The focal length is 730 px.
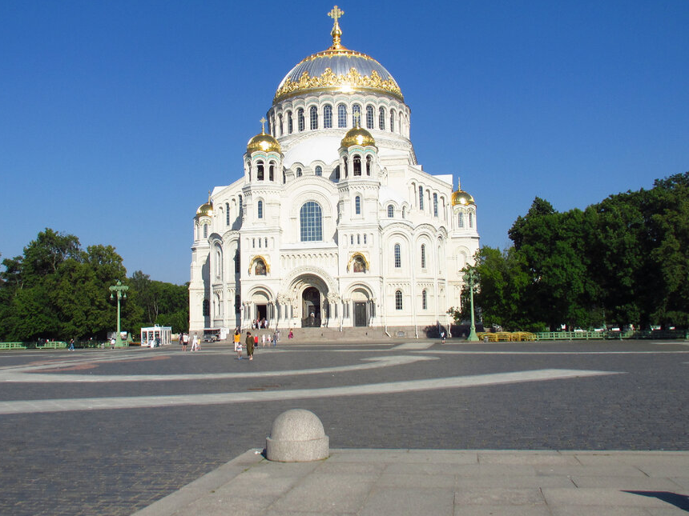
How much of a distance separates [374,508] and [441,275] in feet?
196

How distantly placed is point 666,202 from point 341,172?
2576cm

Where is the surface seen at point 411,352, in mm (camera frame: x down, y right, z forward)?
(4472, 3158, 35181)

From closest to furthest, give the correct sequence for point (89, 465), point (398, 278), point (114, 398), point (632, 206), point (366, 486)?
1. point (366, 486)
2. point (89, 465)
3. point (114, 398)
4. point (632, 206)
5. point (398, 278)

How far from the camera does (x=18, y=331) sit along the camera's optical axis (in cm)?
6074

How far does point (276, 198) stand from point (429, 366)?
40015 millimetres

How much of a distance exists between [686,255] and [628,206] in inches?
219

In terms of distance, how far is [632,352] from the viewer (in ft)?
108

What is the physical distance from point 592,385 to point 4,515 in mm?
14465

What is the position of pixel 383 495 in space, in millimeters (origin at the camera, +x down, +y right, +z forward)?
(2223, 360, 6979)

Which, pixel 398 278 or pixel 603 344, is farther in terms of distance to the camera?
pixel 398 278

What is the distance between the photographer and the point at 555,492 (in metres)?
7.05

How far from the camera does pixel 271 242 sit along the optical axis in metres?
62.2

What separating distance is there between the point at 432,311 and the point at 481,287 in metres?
4.79

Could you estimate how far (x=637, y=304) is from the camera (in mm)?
51030

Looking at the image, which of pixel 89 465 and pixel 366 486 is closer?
pixel 366 486

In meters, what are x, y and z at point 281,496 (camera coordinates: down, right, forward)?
(2.26, -0.60, 7.03)

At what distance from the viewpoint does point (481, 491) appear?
7111mm

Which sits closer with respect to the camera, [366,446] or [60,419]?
[366,446]

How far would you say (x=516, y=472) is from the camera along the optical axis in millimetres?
7946

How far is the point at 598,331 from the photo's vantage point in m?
73.1

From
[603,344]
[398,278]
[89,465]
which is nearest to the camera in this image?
[89,465]

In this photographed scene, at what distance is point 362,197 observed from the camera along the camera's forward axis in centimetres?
6210
